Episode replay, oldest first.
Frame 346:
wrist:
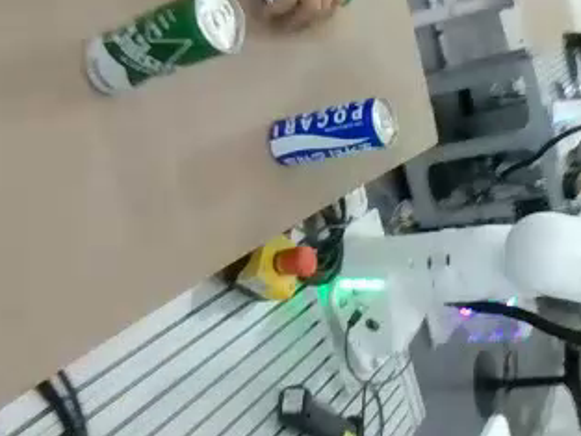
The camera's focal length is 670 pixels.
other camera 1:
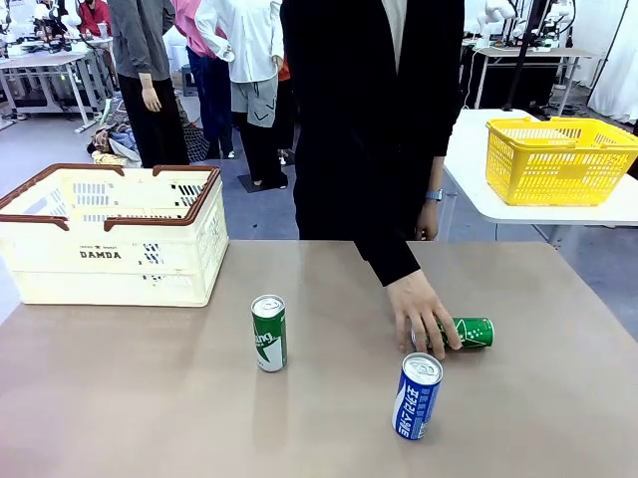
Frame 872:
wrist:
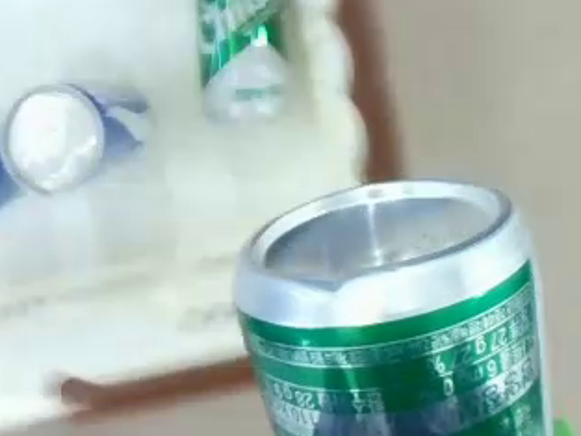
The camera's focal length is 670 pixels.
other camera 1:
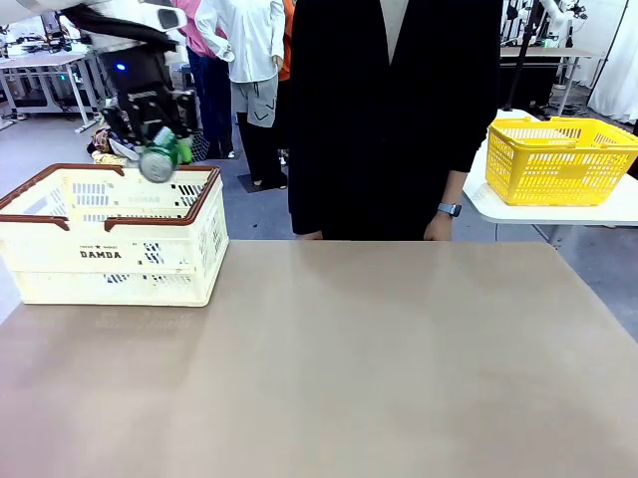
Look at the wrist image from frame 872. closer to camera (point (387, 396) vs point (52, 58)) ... point (387, 396)
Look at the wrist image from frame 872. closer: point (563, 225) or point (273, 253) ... point (273, 253)
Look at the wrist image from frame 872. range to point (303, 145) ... 431 mm
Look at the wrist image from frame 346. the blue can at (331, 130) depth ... 680 mm
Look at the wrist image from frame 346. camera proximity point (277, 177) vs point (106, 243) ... point (106, 243)
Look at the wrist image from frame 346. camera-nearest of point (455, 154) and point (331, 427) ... point (331, 427)
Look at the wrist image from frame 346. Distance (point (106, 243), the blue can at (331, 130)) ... 264 mm
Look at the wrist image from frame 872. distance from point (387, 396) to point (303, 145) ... 342 mm
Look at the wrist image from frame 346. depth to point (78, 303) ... 500 mm
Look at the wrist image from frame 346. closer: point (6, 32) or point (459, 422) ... point (6, 32)
